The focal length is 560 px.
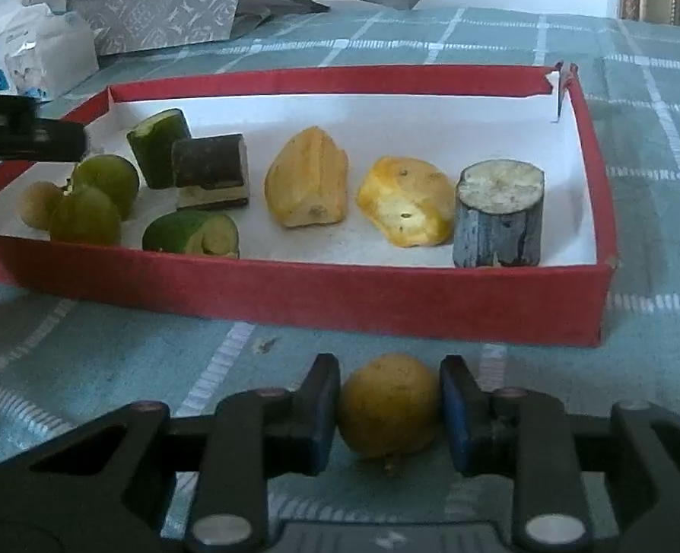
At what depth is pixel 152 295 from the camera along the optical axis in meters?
0.216

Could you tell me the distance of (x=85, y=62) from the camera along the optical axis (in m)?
0.541

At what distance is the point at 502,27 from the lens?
1.682ft

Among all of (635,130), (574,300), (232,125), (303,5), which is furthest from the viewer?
(303,5)

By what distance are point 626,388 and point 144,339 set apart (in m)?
0.174

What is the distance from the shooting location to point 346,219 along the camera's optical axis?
0.854 ft

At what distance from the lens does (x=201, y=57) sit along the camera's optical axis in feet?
1.755

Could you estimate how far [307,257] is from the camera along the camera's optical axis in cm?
24.1

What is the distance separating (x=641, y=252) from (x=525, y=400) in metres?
0.156

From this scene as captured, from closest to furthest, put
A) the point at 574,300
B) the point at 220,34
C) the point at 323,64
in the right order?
the point at 574,300
the point at 323,64
the point at 220,34

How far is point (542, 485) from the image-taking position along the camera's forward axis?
6.7 centimetres

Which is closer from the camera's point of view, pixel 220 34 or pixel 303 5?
pixel 220 34

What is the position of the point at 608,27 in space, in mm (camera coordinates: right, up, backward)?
(279, 259, -504)

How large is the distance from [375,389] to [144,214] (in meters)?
0.199

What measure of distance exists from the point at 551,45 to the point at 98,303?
43.4 centimetres

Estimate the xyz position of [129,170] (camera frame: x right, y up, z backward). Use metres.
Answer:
(-0.109, 0.053, -0.275)

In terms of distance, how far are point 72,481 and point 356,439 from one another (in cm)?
7.5

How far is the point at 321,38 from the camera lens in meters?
0.530

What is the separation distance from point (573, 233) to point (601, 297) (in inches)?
2.65

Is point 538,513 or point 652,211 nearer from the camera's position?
point 538,513

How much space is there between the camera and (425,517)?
13.9 centimetres

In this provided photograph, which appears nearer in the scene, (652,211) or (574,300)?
(574,300)

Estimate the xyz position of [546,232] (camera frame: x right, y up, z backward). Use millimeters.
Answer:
(87, 18, -229)
